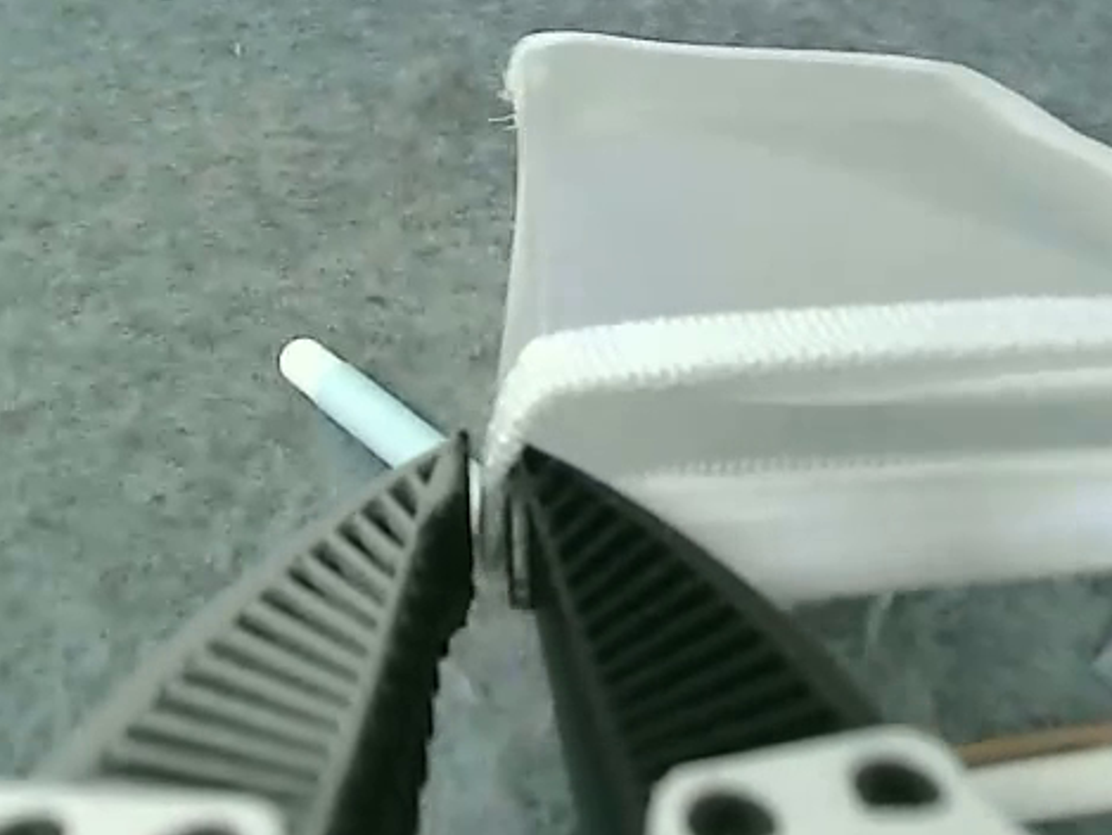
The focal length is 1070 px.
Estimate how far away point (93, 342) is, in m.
0.271
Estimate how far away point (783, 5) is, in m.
0.355
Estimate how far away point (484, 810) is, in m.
0.210
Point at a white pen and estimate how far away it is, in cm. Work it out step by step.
Position in the image: (359, 406)
Edges: (339, 426), (373, 380)
Apparent span = √((373 - 339)² + (426 - 380)²) = 57 px
Real span ≈ 1.3 cm
Distance = focal length · real span / apparent span = 1070 · 1.3 / 57 = 24.4 cm
